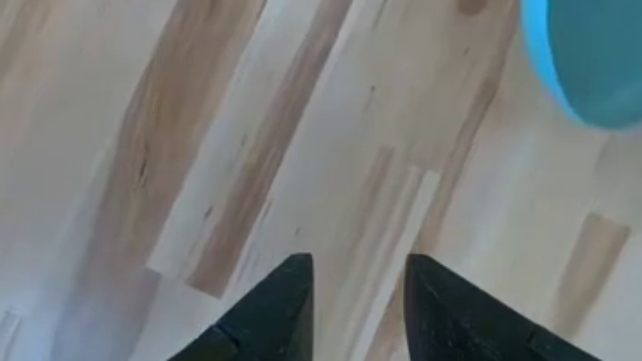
How far away does the point at (186,127) sit from the point where this was shot?
(A) 2855 mm
(B) 651 mm
(C) 311 mm
(D) 1363 mm
Answer: C
From the camera, how far is the point at (274,134)?
(A) 319 mm
(B) 690 mm
Answer: A
How far would I have to move to get from the point at (570,176) to the point at (199,183) in a straight line?
(A) 590 mm
(B) 362 mm
(C) 136 mm
(D) 222 mm
Answer: D
Give me the range from the camera to the point at (327,162).
(A) 1273 mm
(B) 510 mm
(C) 323 mm
(D) 806 mm
Answer: C
how far away is the point at (151,270) from the camera in this shot
(A) 306 mm
(B) 500 mm
(C) 187 mm
(D) 115 mm
Answer: A
Compute the depth of the point at (34,174) in camera coordinates.
(A) 84 mm
(B) 297 mm
(C) 158 mm
Answer: B
Find the distance between the point at (199,183) and the camera.
(A) 311 mm
(B) 213 mm
(C) 664 mm
(D) 454 mm
Answer: A
What's the depth of the point at (570,176) in this frame?
(A) 1105 mm
(B) 619 mm
(C) 347 mm
(D) 1971 mm
Answer: C
